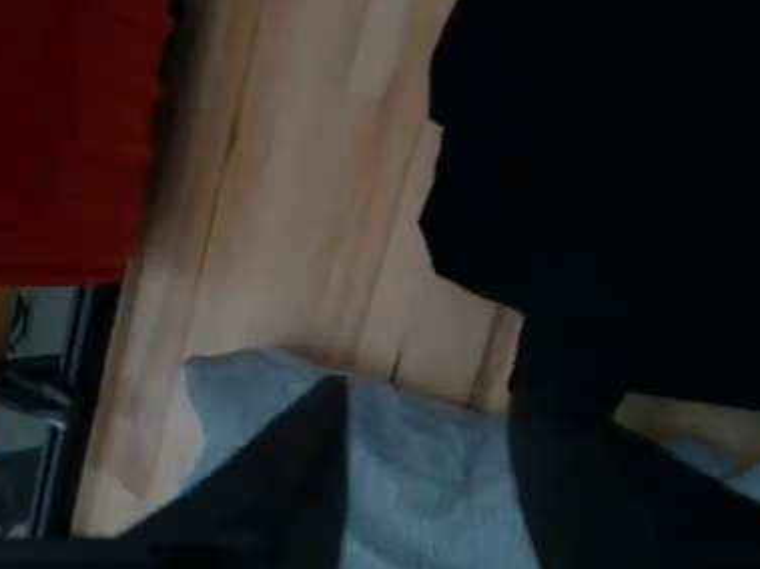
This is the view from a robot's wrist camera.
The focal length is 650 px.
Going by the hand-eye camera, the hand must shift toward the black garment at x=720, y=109 up.
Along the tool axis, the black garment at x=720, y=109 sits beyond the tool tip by 12 cm.
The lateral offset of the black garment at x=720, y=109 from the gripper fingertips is 10 cm right.
